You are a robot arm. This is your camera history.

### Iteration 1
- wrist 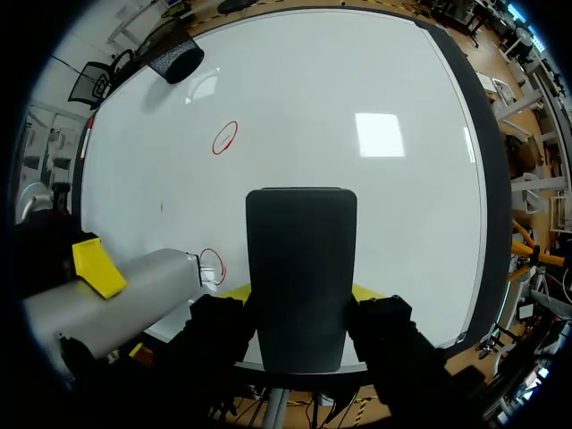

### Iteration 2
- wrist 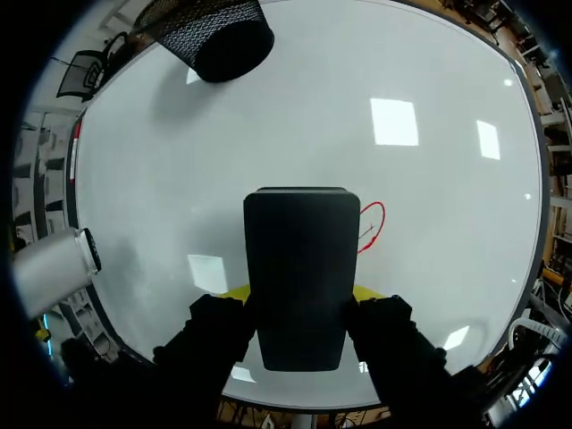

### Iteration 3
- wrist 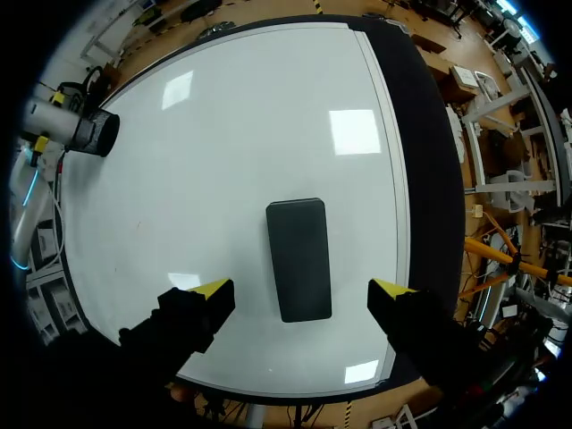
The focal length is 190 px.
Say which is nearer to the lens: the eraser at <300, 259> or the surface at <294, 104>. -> the eraser at <300, 259>
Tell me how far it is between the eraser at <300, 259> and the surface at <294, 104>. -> 15.6 centimeters
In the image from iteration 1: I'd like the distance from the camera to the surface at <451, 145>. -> 16.7 centimeters
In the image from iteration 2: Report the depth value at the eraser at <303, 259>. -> 7.9 centimeters
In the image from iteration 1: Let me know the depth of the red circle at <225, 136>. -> 19.9 centimeters
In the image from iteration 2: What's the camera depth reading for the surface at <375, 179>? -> 12.8 centimeters
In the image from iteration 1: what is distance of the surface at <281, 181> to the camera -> 19.3 centimeters
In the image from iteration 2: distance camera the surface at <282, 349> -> 8.7 centimeters
